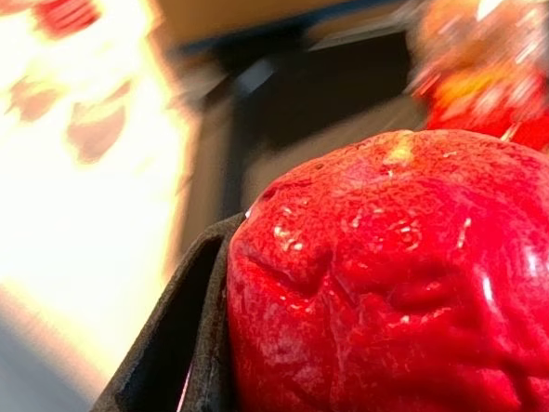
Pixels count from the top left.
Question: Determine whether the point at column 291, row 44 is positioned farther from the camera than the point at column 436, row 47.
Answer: Yes.

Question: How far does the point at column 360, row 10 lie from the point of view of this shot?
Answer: 57.0 cm.

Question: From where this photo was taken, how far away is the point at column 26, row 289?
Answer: 46.9 cm.

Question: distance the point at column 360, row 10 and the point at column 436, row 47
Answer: 15.2 cm.

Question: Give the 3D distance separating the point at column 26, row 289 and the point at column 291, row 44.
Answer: 30.7 cm.

